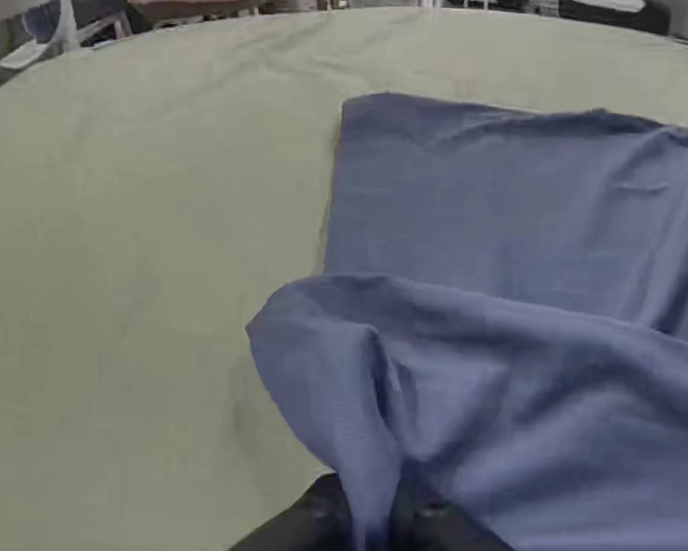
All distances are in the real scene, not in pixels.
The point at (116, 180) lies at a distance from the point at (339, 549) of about 33.8 cm.
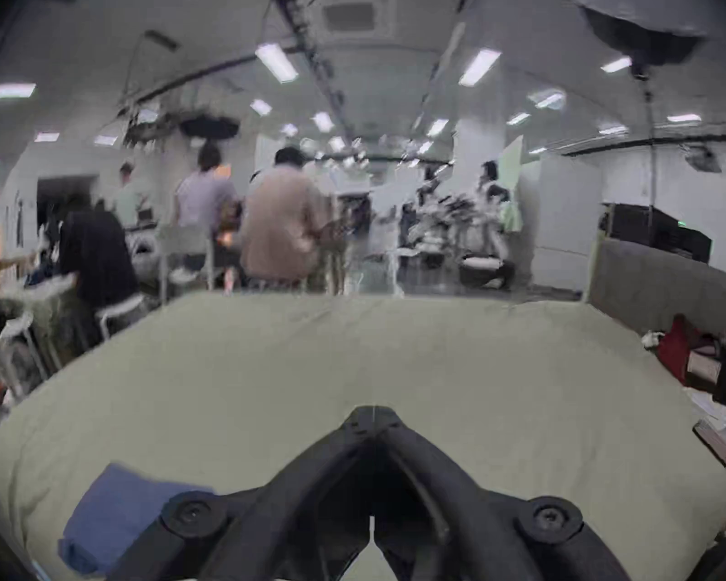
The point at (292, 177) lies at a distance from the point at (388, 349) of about 109.6 cm.
